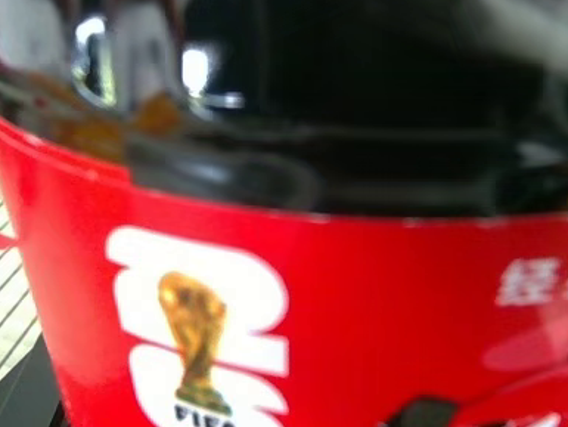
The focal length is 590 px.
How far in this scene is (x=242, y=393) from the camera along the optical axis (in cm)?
5.3

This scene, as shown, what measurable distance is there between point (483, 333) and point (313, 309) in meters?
0.014

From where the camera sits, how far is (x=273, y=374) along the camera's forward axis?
0.168 feet

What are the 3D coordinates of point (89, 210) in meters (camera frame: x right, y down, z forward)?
(-0.017, 0.000, 0.050)

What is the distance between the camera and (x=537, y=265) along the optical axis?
0.150ft

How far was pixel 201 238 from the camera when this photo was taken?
0.151 ft

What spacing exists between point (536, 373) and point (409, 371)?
0.039ft

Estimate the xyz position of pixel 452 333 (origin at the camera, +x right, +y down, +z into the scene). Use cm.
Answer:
(1.4, 1.0, 4.8)

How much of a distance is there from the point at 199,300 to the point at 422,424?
0.078 ft

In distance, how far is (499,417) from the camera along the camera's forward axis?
0.054m

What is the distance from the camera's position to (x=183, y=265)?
0.048 meters

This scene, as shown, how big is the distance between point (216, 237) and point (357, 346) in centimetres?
1.5

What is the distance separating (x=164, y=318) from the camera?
51 mm

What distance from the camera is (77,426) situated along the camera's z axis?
5.9 cm

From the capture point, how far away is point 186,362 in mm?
53

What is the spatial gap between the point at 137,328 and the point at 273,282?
1.5 cm

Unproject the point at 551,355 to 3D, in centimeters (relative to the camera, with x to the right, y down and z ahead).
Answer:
(2.3, 1.2, 5.1)
